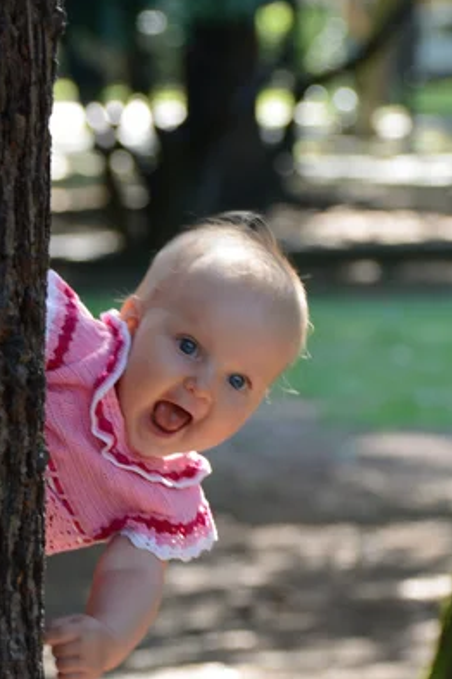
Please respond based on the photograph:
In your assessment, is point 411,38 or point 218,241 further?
point 411,38

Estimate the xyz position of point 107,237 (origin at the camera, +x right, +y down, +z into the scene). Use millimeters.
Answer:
(-1267, -1092, 21782)

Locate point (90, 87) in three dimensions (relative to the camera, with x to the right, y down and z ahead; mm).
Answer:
(-1203, -2238, 18033)

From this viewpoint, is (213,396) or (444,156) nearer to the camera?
(213,396)

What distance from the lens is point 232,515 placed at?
10.1m

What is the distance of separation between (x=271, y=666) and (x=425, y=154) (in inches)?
1111

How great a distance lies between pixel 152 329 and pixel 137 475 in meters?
0.22

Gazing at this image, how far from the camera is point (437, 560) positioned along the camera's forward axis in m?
9.28

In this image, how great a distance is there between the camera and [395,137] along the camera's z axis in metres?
39.3

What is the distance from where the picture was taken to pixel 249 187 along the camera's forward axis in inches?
886

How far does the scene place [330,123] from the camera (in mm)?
42024

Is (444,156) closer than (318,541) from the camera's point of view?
No

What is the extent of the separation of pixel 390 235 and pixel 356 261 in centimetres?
226

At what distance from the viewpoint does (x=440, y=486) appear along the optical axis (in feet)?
35.5

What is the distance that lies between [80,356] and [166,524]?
0.28 metres

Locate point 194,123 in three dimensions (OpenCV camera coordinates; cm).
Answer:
(-31, -209, 1970)

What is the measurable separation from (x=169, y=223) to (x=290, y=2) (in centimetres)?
317

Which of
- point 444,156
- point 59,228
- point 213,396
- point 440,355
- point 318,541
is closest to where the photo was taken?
point 213,396

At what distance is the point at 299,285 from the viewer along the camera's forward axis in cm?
294

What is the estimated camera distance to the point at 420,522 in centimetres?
999

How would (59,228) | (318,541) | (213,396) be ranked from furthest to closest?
(59,228)
(318,541)
(213,396)

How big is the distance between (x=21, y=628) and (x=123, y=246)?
17325 millimetres

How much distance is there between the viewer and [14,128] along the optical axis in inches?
91.9
